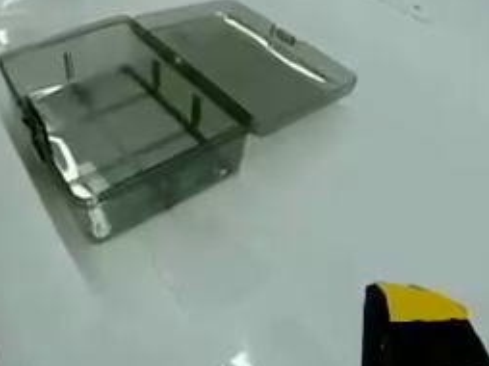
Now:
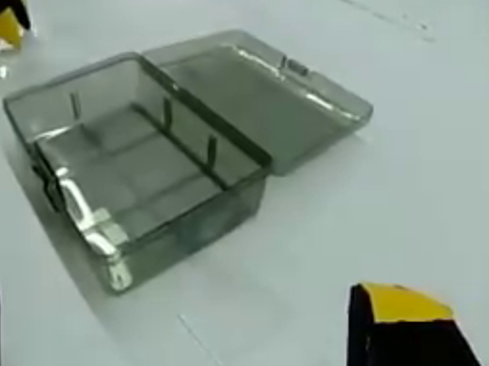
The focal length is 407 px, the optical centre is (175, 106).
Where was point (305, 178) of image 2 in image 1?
[285, 140]
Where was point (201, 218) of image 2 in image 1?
[178, 170]
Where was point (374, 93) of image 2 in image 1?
[359, 65]
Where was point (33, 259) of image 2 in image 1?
[19, 208]
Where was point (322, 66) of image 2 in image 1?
[310, 37]
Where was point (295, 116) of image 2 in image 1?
[279, 81]
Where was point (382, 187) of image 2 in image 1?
[363, 155]
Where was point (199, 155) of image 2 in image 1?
[183, 114]
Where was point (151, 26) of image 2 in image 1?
out of view
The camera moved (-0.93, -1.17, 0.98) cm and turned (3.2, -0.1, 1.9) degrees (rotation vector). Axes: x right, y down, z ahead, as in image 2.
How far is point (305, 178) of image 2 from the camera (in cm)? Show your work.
In image 1: (285, 140)
Lens distortion: too large to triangulate
Depth by eye ≈ 27.4 cm
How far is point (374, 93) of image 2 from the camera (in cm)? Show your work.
In image 1: (359, 65)
Lens distortion: too large to triangulate
Depth by eye ≈ 35.7 cm
